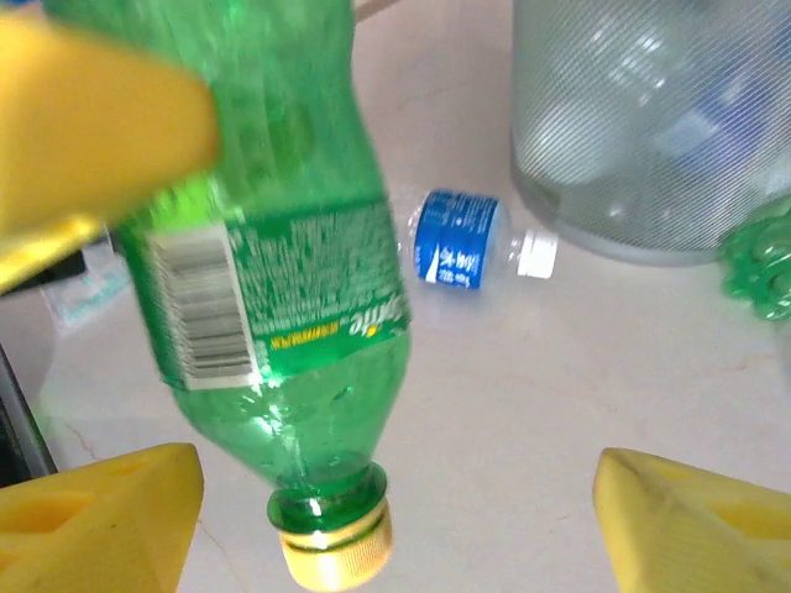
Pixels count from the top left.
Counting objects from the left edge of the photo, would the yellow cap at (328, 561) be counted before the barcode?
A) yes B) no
B
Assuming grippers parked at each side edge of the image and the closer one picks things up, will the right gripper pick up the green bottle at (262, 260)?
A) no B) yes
A
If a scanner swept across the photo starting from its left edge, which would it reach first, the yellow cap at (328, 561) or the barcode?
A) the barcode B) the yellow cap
A
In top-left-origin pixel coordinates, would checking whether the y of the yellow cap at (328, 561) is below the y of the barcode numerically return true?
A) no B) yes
A
